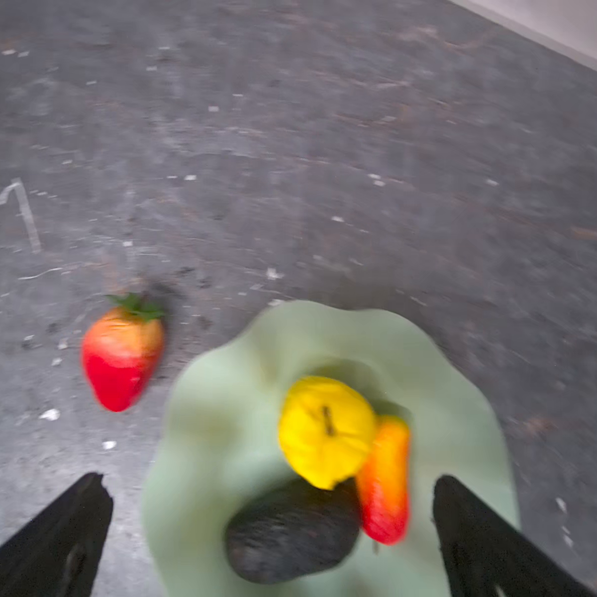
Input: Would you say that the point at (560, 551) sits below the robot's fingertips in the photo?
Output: yes
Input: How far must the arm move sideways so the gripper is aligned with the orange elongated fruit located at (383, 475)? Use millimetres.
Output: right 64 millimetres
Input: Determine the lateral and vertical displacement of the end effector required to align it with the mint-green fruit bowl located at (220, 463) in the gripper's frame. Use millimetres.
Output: left 45 millimetres / down 115 millimetres
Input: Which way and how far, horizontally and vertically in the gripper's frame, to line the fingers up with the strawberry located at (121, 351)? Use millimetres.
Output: left 111 millimetres / down 44 millimetres
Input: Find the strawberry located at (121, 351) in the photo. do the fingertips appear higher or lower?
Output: lower
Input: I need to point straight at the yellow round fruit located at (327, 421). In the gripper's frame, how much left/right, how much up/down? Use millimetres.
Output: right 26 millimetres / down 66 millimetres
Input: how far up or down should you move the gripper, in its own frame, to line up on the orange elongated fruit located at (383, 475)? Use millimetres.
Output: down 103 millimetres
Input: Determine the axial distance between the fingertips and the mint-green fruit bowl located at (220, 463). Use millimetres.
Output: 100 millimetres
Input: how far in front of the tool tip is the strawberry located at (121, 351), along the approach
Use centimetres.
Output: 12.5 centimetres
